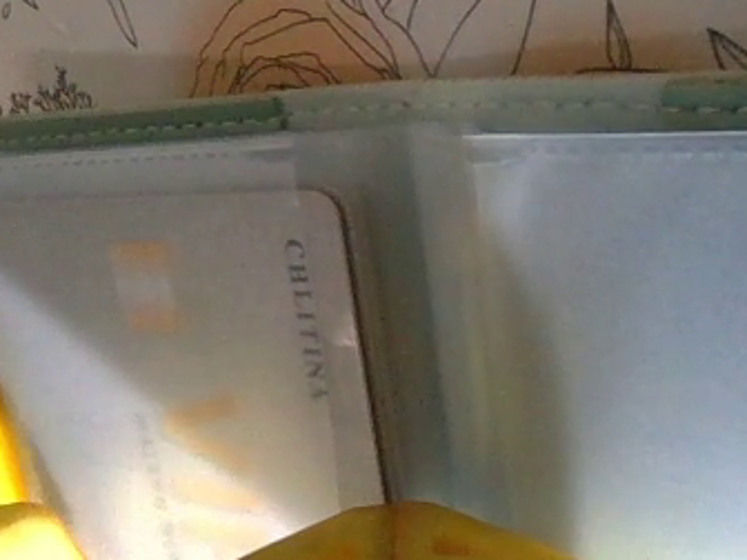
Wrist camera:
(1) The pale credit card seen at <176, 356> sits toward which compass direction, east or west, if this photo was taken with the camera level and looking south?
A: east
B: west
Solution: A: east
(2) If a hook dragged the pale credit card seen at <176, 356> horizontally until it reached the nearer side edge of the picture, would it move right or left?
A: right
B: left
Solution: B: left
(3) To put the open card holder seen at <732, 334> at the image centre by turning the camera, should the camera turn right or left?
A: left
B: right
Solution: B: right
